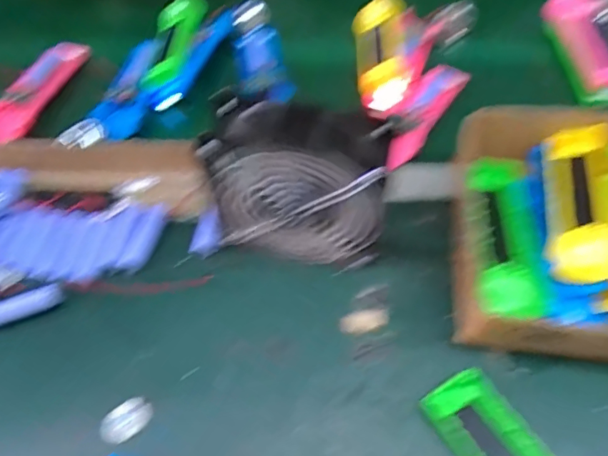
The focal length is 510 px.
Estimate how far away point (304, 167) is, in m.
0.39
